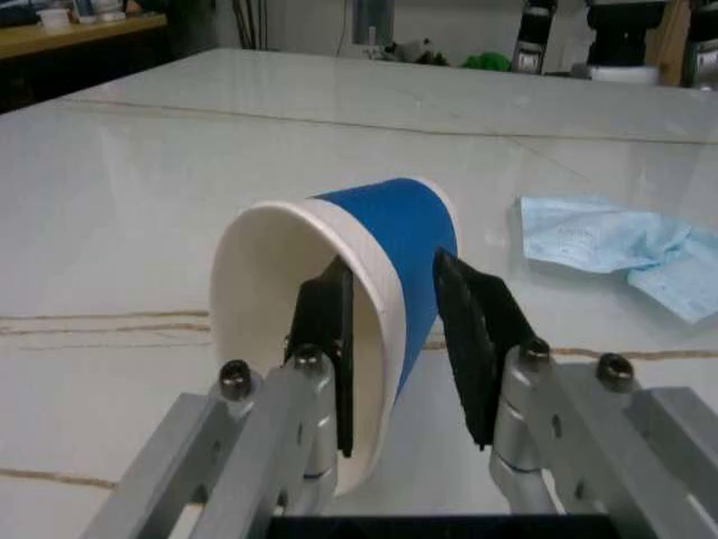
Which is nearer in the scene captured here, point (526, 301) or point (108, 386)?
point (108, 386)

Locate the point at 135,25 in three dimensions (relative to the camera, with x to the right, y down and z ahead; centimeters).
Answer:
(-85.8, -72.1, 140.0)

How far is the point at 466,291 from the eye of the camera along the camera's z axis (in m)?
0.109

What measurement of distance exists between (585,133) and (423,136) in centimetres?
19.3

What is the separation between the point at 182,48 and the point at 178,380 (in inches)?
110.37

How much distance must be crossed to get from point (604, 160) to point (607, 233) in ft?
0.578

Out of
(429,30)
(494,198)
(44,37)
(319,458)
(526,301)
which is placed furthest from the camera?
(429,30)

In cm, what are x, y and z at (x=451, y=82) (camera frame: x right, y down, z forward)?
(15.7, -23.7, 60.3)

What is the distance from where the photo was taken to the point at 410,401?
0.182 meters

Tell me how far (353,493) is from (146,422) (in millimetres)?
105

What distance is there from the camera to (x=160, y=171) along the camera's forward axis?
0.374m

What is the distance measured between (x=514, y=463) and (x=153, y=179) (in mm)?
379

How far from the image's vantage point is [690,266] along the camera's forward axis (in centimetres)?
22.1

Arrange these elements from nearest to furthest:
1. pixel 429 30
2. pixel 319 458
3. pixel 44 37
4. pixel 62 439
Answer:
1. pixel 319 458
2. pixel 62 439
3. pixel 44 37
4. pixel 429 30

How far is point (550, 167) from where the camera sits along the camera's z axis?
36.6cm

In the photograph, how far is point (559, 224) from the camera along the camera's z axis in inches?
10.04

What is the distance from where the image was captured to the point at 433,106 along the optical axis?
1.679 ft

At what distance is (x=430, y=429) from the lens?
0.171m

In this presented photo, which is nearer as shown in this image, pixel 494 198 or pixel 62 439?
pixel 62 439

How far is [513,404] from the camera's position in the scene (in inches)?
3.49

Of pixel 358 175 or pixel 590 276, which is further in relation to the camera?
pixel 358 175

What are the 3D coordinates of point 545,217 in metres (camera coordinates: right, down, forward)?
(0.138, -0.031, 0.266)

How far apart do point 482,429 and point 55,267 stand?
305mm
